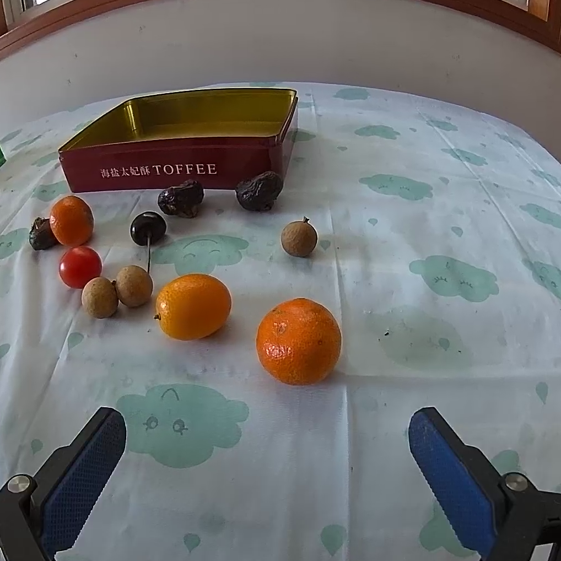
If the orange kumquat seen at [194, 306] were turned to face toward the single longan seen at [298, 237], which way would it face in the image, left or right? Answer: right
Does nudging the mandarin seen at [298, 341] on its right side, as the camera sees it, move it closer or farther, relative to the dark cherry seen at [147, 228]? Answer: closer
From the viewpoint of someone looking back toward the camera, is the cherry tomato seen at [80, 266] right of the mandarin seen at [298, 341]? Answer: yes
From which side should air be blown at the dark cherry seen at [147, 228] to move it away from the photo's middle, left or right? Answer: right
